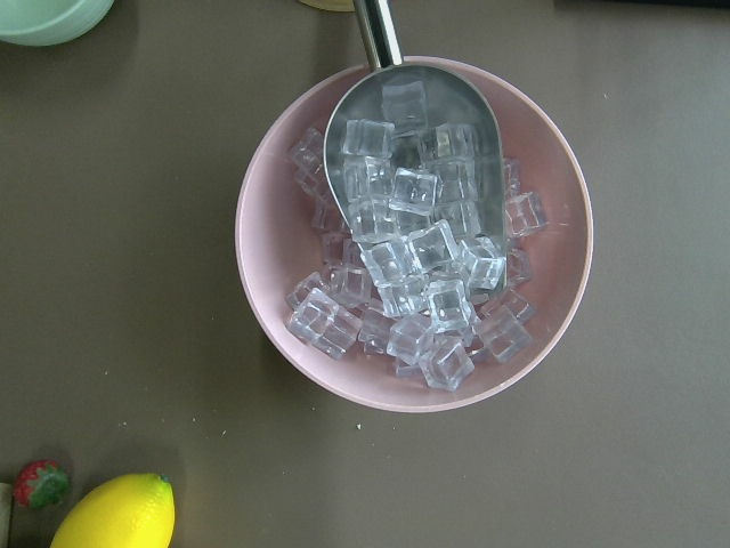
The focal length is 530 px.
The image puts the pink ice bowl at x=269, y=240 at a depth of thirty-three centimetres.
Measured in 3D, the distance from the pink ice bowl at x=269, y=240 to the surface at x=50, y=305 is nineteen centimetres.
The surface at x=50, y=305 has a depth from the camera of thirty-nine centimetres.
